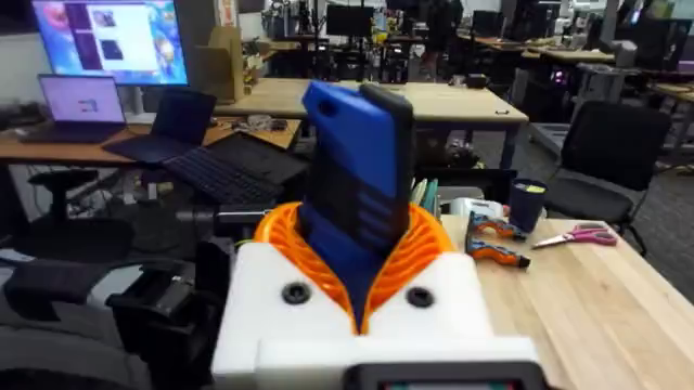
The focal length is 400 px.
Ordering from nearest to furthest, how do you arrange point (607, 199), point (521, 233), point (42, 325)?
point (42, 325) → point (521, 233) → point (607, 199)

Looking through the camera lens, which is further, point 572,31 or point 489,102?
point 572,31

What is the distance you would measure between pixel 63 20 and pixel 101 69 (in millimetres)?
241

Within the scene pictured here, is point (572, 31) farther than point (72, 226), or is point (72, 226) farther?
point (572, 31)

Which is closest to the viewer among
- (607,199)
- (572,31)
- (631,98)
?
(607,199)

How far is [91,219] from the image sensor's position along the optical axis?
61.01 inches

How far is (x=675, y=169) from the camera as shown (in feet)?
11.07

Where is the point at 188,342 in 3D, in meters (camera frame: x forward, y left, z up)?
(0.345, 0.142, -0.134)

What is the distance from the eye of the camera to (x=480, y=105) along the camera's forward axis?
7.860 ft

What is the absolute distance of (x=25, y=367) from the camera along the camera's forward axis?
42.2cm

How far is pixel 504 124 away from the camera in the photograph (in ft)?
7.17

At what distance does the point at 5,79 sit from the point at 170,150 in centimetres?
113.9

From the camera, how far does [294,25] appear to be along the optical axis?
13.762 ft

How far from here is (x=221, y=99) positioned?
2.23 meters

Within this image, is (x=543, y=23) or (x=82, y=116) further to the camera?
(x=543, y=23)

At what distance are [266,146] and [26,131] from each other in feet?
3.78

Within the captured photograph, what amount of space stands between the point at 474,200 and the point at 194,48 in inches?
64.78

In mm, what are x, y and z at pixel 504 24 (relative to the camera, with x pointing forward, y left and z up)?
(4508, -1739, 1880)

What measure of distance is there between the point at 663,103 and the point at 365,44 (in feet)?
9.07

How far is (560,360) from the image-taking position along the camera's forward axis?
0.55m

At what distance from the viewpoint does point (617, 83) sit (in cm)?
321.1

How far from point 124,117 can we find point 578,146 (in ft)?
7.21

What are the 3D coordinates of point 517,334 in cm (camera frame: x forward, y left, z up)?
(59.6, -25.0, -21.9)
